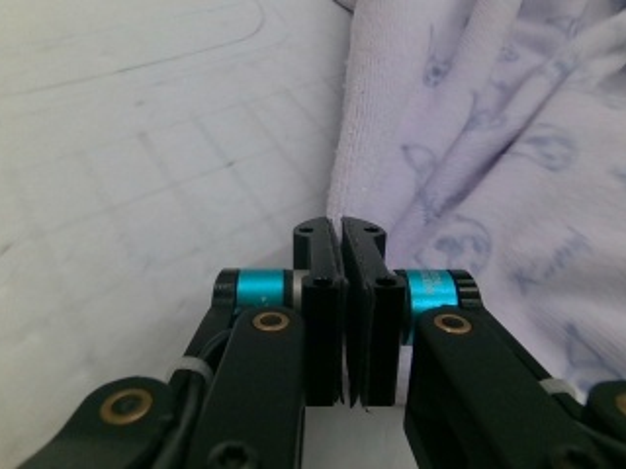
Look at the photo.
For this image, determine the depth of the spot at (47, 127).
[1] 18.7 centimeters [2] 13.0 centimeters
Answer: 2
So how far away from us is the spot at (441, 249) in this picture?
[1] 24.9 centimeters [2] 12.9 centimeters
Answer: 2
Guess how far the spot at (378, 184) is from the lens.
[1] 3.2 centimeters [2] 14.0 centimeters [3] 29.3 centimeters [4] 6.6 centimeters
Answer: 2
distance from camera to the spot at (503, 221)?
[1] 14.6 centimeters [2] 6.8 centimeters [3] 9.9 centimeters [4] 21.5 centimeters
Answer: 1
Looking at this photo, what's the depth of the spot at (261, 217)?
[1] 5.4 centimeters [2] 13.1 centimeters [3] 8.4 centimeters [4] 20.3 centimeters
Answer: 2
